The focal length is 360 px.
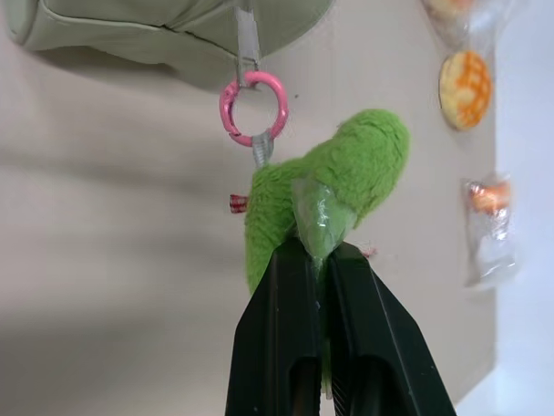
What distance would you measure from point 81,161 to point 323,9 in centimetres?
13.5

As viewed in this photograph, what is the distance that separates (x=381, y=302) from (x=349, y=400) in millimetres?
18

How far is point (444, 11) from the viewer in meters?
0.425

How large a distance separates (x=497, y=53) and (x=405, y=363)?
0.625 meters

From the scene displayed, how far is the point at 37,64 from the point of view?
17.0 cm

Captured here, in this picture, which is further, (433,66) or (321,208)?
(433,66)

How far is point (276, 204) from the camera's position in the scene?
0.329 feet

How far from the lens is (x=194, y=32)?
155 millimetres

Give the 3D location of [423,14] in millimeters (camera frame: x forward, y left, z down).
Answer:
(419, -171, -227)

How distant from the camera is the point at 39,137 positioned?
17.0 centimetres

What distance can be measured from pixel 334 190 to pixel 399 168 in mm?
21

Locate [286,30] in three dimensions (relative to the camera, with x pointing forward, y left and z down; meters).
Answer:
(0.146, -0.004, -0.072)

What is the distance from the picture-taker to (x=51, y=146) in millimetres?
173

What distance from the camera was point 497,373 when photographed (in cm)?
60.8

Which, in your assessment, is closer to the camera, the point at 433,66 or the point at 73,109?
the point at 73,109

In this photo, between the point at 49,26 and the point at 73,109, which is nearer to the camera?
the point at 49,26

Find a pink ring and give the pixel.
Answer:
[254, 105]

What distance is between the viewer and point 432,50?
1.455 feet
